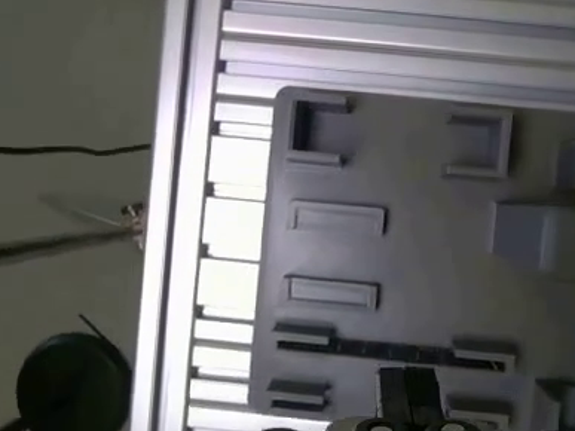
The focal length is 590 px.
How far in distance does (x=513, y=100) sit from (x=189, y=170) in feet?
0.690

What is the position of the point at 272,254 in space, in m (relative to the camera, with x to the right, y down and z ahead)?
(-0.008, 0.024, 0.369)

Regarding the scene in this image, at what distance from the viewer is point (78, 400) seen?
4.046 ft

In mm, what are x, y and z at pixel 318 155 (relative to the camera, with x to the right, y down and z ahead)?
(18, -34, 329)

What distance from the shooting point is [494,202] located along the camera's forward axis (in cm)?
35.0

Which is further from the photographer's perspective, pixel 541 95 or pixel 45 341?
pixel 45 341

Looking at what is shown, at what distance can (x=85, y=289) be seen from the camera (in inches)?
49.10

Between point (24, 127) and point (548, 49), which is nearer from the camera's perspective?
point (548, 49)

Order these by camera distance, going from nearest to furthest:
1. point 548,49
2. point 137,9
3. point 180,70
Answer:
point 548,49
point 180,70
point 137,9

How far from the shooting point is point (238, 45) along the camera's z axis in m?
0.380

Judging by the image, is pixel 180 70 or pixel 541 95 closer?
pixel 541 95

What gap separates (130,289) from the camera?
48.57 inches

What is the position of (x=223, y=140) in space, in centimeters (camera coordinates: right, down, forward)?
(-4.0, -4.8, 38.3)

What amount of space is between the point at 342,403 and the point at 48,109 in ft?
3.511

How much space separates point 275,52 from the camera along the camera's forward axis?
14.82 inches

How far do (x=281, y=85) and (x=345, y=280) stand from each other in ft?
0.425

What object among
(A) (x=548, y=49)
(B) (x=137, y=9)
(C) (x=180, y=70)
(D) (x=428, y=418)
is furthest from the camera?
(B) (x=137, y=9)

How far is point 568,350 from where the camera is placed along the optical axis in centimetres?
34.8

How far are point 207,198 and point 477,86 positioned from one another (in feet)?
0.610

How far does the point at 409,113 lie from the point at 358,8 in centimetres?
7.5

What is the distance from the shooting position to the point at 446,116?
351 millimetres

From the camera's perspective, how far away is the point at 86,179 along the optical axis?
1.237 meters

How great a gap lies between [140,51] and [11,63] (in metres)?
0.269
